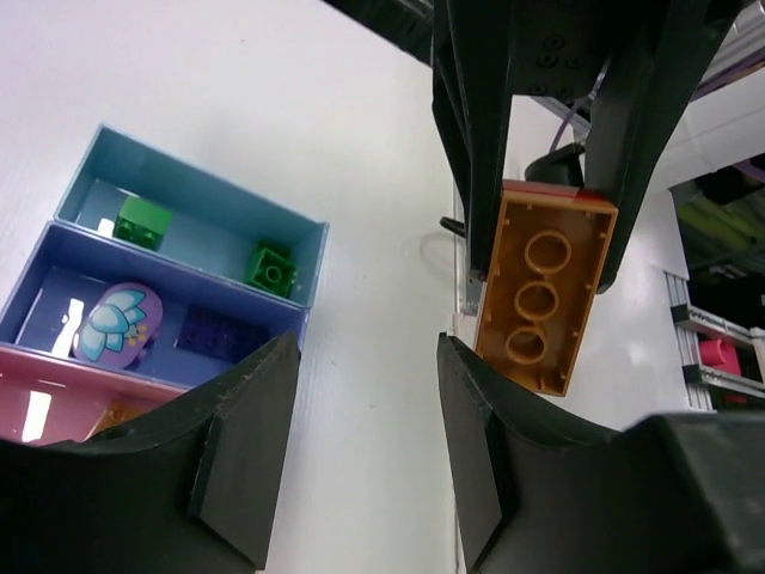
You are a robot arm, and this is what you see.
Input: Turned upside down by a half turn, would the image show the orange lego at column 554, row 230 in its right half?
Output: no
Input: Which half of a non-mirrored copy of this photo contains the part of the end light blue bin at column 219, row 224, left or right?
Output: left
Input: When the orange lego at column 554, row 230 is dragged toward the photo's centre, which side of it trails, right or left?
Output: right
